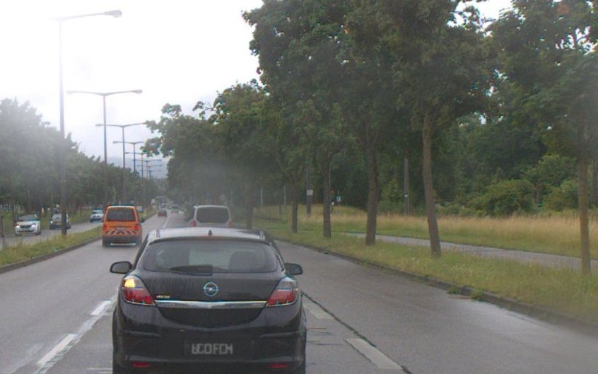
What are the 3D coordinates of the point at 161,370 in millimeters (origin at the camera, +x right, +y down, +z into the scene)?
(-1079, 1368, 8868)

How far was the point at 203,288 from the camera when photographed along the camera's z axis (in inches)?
349

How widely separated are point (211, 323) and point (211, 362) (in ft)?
0.95

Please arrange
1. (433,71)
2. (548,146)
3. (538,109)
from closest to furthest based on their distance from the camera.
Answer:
(538,109)
(548,146)
(433,71)

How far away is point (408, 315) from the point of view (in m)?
18.5

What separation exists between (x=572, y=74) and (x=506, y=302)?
4.16m

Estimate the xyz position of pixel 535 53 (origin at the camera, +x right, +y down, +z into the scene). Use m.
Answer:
(4.21, -2.27, 20.67)

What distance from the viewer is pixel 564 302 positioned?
18.4 m

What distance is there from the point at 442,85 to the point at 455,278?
6980 millimetres

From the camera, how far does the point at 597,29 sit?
21.5 metres

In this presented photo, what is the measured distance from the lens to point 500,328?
54.5 ft

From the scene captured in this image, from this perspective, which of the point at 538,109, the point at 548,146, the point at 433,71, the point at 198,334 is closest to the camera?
the point at 198,334

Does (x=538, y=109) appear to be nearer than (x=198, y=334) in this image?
No

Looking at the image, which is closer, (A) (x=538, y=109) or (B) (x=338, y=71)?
(A) (x=538, y=109)

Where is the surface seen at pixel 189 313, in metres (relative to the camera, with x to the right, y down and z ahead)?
(-0.86, 0.95, 8.88)

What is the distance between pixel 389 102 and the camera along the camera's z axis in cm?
4217

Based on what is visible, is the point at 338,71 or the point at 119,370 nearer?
the point at 119,370

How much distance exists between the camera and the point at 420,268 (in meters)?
30.0

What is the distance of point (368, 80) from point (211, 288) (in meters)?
39.5

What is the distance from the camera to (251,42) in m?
46.4

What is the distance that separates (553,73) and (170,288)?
47.0ft

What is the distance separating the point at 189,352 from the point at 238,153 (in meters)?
68.5

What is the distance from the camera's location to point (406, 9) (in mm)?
32061
